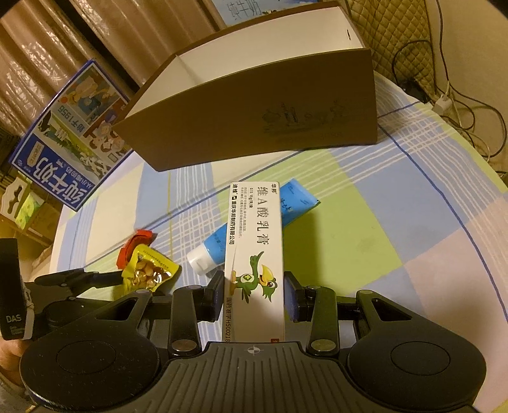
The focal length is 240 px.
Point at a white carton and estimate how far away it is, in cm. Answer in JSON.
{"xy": [253, 317], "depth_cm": 12.1}
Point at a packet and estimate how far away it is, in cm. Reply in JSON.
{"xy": [149, 268], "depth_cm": 26.2}
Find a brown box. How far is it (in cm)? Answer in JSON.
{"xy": [288, 79], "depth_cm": 19.0}
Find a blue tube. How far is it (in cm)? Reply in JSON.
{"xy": [297, 199], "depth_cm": 24.3}
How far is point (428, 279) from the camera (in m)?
0.153
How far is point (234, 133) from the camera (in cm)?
27.1
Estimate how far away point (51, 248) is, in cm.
105.6
